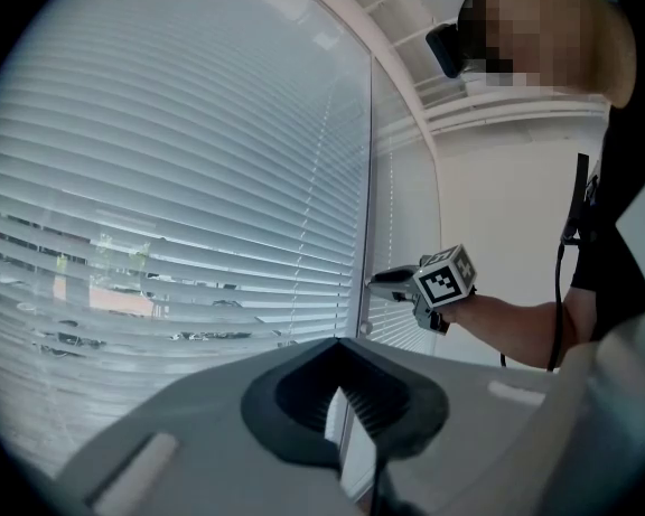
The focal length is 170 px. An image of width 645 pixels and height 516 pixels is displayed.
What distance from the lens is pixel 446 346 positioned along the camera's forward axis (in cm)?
102.7

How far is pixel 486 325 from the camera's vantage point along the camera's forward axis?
194 millimetres

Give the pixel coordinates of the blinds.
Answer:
(179, 191)

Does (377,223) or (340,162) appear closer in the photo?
(340,162)

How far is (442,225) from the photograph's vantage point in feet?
4.19

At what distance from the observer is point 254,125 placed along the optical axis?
0.755ft

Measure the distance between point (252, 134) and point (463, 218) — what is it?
64.67 inches

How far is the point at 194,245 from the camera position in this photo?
7.46 inches

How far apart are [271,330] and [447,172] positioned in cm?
198.4

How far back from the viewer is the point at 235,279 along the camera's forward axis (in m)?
0.23

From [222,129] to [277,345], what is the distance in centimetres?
35.0

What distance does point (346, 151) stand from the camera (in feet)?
1.26

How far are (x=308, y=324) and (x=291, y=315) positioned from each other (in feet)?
0.14

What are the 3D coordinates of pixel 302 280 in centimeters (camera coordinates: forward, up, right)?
(30.1, -4.0, -3.5)

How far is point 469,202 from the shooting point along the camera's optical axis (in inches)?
45.52

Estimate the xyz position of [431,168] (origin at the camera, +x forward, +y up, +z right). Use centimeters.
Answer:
(111.7, 73.8, 88.5)

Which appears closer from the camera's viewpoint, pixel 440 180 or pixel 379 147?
pixel 379 147

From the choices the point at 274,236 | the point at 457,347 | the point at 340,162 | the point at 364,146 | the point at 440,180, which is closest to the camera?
the point at 274,236
